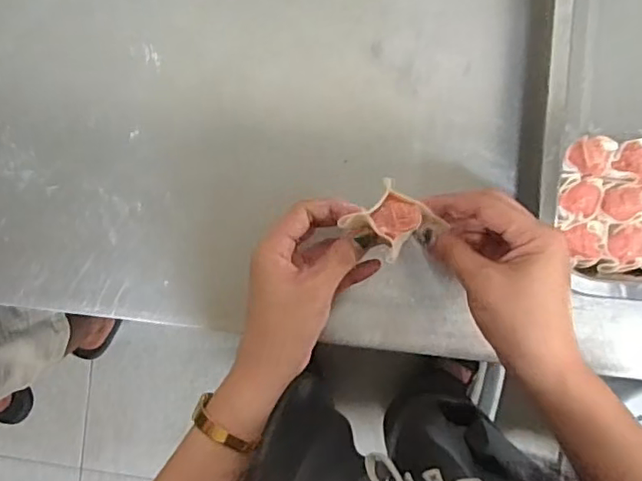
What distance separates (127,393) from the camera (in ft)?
3.978

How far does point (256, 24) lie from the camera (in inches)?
18.76

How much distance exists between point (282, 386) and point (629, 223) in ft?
0.897

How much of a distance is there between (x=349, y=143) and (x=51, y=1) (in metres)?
0.286

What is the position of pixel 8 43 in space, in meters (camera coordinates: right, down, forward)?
(-0.274, -0.173, 0.471)

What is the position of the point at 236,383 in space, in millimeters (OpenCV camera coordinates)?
(-55, 91, 362)

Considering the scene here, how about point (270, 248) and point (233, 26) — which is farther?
point (233, 26)

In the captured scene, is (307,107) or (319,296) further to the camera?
(307,107)

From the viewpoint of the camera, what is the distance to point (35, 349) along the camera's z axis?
32.01 inches

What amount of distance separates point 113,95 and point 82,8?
0.081 meters

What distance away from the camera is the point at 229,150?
0.470m

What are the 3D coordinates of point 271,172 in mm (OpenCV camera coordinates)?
(-43, -56, 469)

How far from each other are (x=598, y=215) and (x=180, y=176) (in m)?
0.314

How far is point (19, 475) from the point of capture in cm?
121.8

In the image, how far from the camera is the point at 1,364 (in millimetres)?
747

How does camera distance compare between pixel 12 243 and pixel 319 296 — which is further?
pixel 12 243

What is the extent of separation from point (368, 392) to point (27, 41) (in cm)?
94.4

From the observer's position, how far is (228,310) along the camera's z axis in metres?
0.456

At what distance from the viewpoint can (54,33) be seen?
47.4 cm

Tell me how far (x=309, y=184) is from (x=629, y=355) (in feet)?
0.888

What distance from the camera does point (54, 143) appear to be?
472 mm
